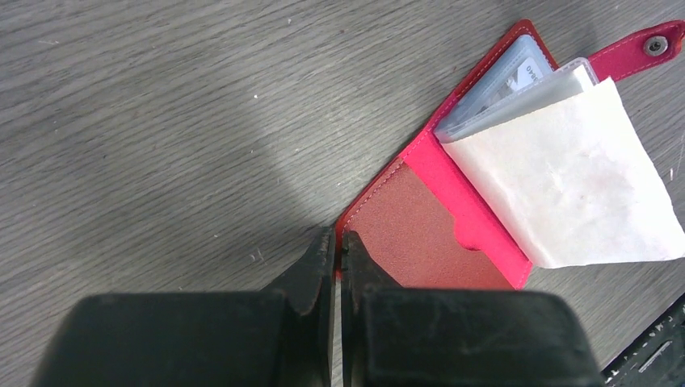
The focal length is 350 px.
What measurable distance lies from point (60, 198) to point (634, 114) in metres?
0.302

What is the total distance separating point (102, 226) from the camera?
121 millimetres

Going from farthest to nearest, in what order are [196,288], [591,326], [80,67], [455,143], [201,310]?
[591,326], [455,143], [196,288], [80,67], [201,310]

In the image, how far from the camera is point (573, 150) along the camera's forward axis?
13.4 cm

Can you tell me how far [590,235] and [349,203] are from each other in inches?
4.33

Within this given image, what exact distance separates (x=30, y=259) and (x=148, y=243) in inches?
1.38

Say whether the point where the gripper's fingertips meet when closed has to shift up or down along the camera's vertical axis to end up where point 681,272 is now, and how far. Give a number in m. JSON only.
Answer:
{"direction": "down", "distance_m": 0.039}

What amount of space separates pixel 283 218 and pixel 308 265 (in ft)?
0.151

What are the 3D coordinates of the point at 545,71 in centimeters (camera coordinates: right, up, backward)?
(10.1, 6.2, -17.2)

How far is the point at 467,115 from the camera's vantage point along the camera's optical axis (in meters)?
0.164

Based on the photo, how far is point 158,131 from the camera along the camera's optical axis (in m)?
0.124

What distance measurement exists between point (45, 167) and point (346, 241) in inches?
4.09

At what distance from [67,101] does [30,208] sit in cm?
3.7

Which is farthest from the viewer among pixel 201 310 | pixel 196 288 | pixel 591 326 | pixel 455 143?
pixel 591 326

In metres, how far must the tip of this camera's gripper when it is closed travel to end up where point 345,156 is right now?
0.035

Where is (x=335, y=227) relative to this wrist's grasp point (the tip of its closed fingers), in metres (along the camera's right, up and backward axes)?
(0.000, 0.004, -0.002)

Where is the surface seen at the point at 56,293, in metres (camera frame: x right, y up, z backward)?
(-0.098, -0.034, -0.118)

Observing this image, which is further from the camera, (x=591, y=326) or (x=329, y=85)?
(x=591, y=326)

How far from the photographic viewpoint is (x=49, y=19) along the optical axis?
10.9 centimetres

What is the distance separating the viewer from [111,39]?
0.116 meters

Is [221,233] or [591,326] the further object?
[591,326]

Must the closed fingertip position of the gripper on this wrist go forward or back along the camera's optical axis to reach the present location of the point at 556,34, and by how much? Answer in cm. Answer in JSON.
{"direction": "forward", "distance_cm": 3.7}

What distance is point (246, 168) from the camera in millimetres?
136

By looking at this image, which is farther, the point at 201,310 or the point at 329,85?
the point at 329,85

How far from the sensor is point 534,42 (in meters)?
0.169

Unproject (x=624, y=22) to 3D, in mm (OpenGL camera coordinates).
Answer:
(168, 103, -205)

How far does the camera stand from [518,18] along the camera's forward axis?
0.578 ft
